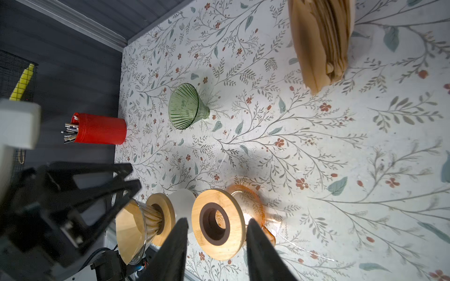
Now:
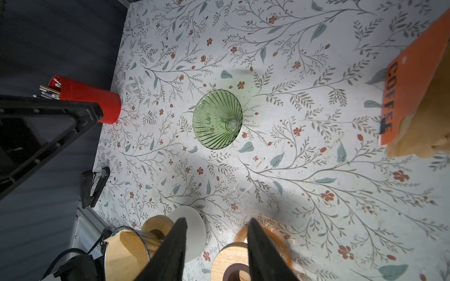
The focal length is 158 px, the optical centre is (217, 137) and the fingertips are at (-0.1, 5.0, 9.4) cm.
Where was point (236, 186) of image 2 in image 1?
[215, 159]
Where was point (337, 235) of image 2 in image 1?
[292, 172]
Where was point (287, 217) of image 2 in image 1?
[255, 171]
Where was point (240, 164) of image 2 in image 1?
[215, 141]
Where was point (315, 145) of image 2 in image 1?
[263, 106]
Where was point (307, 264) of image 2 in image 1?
[277, 205]
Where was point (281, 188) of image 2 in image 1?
[246, 149]
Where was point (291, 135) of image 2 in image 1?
[245, 104]
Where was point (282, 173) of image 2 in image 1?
[245, 136]
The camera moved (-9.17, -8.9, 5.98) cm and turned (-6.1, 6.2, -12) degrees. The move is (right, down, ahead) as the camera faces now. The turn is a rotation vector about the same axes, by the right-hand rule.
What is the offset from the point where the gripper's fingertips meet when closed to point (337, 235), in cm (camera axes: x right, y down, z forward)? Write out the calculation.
Match in image 1: (292, 172)
Lens distortion: small
With the camera's turn undone = (292, 172) rotated by (6.1, -6.2, 12) degrees = (264, 166)
Disparity in x = 264 - 337 = -73 px
Pixels from centre = 264 - 217 = 47 px
Depth = (focal length × move right - pixels from centre × move ahead) / disparity = (158 × (-9.17) - 47 × 5.98) / (-73) = (-1448.86 - 281.06) / (-73) = -1729.92 / (-73) = 23.7 cm
Right of the camera ≈ 18.1 cm
Down from the camera ≈ 13.8 cm
From the fingertips = (right, down, depth) - fingertips = (18.1, 13.8, 23.7) - (-0.1, 5.0, 9.4) = (18.2, 8.8, 14.3) cm
Between the fingers? no
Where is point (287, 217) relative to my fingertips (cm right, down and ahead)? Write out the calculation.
Match in image 1: (255, 171)
Lens distortion: small
With the camera's turn undone = (255, 171) rotated by (6.1, -6.2, 12) degrees = (231, 159)
Disparity in y = 159 - 217 = -58 px
Pixels from centre = 159 - 137 = 22 px
Depth = (focal length × move down - pixels from centre × move ahead) / disparity = (158 × (-8.9) - 22 × 5.98) / (-58) = (-1406.2 - 131.56) / (-58) = -1537.76 / (-58) = 26.5 cm
Right of the camera ≈ 11.9 cm
Down from the camera ≈ 12.8 cm
From the fingertips = (right, down, depth) - fingertips = (11.9, 12.8, 26.5) - (-0.1, 5.0, 9.4) = (12.0, 7.8, 17.1) cm
Between the fingers? no
